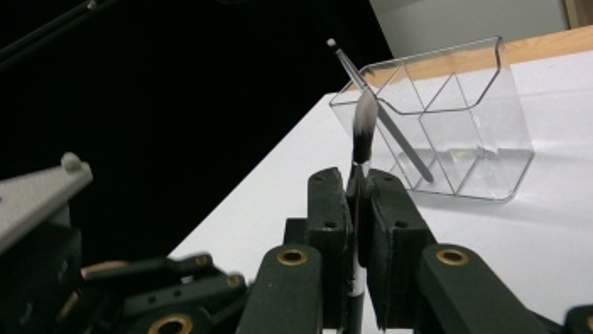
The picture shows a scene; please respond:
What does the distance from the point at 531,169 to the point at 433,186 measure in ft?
0.240

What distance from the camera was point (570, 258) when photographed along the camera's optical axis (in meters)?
0.201

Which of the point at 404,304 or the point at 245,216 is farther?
the point at 245,216

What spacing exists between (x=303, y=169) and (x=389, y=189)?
0.379 metres

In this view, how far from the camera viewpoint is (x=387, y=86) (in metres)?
0.324

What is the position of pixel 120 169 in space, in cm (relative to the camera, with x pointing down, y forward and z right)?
(0.8, 112.9, -52.1)

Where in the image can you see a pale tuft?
(365,127)

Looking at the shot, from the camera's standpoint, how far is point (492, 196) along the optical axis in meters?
0.263

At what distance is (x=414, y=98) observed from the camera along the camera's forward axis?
1.014 feet

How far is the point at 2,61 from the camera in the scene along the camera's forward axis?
3.161 feet

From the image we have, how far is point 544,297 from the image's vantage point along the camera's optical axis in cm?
19.3

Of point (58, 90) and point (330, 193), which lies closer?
point (330, 193)

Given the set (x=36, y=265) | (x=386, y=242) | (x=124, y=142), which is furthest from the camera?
(x=124, y=142)

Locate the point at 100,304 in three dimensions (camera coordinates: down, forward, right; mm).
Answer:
(55, 148, -77)

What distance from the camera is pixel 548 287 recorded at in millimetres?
196

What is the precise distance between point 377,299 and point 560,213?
207 mm

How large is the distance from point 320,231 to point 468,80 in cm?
23.9

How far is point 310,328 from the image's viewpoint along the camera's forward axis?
5.4cm
